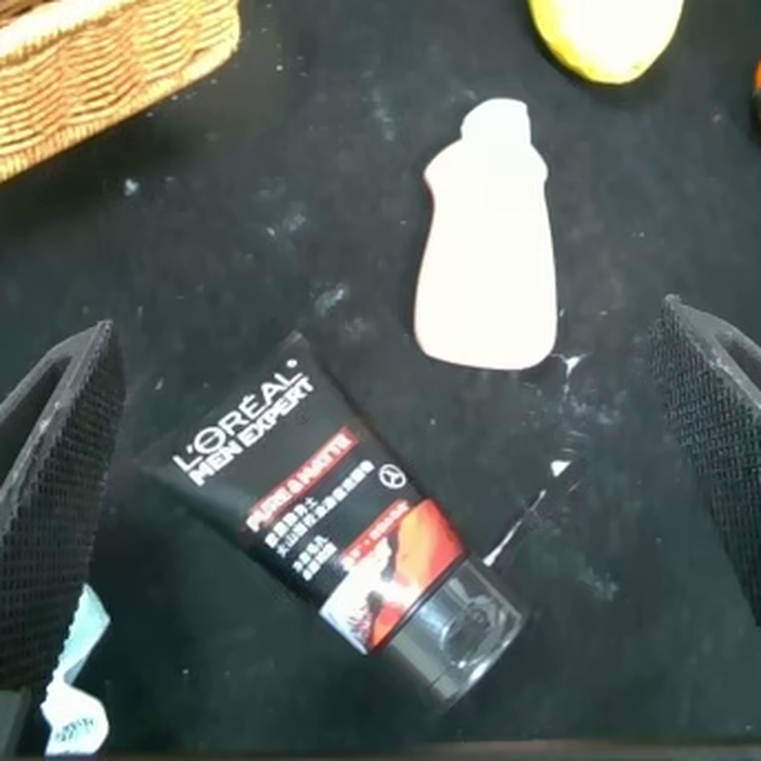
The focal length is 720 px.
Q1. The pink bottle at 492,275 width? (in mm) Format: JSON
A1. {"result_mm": 51}

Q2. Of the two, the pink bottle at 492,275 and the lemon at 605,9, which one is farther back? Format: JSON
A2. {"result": "lemon"}

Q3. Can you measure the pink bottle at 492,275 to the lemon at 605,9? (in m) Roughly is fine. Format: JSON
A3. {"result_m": 0.14}

